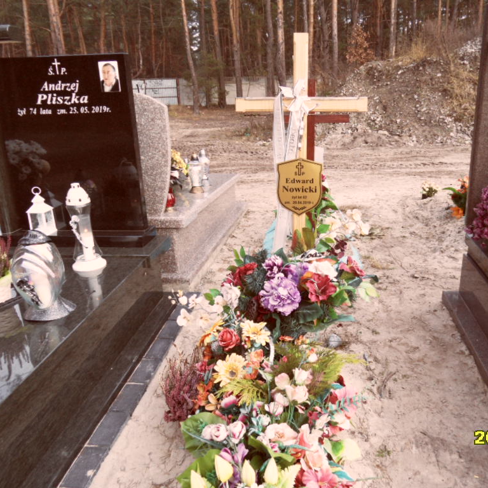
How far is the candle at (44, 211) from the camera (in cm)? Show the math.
Endpoints: (36, 186), (46, 235)
True size ≈ 32.2 cm
Apparent size = √((46 - 36)² + (235 - 186)²) = 50 px
Focal length ≈ 450 px
Depth = focal length × true size / apparent size = 450 × 32.2 / 50 = 289.8 cm
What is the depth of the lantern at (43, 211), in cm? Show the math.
Endpoints: (36, 186), (46, 235)
True size ≈ 32.1 cm
Apparent size = √((46 - 36)² + (235 - 186)²) = 50 px
Depth = focal length × true size / apparent size = 450 × 32.1 / 50 = 288.9 cm
